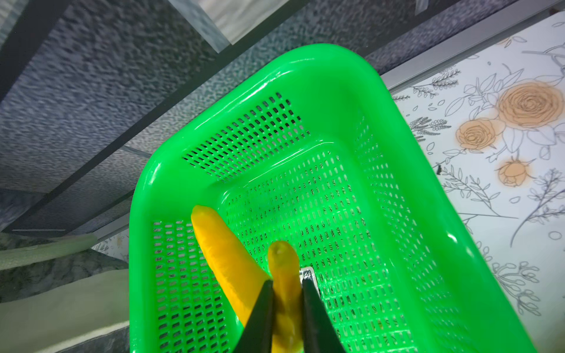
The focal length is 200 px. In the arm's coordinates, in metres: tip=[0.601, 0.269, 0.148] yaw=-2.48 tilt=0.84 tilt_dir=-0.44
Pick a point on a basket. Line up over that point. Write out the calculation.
Basket: pixel (301, 156)
Going straight down, the gripper lands at: (339, 262)
Gap right in the picture ~ -0.038 m
Gap up in the picture ~ 0.111 m
Picture right, in the arm's axes = (cos(yaw), sin(yaw)) = (cos(-2.48), sin(-2.48)) = (-0.789, -0.614)
Picture up, in the arm's axes = (-sin(yaw), cos(yaw)) = (0.614, -0.789)
Move = gap right * picture right + gap up * picture up = -0.038 * (-0.789, -0.614) + 0.111 * (0.614, -0.789) = (0.098, -0.064) m
New position = tip + move = (0.601, 0.269) + (0.098, -0.064) = (0.699, 0.205) m
Distance to move = sqrt(0.098**2 + (-0.064)**2) = 0.117 m
Lined up already (within 0.02 m)? 0.117 >= 0.02, so no
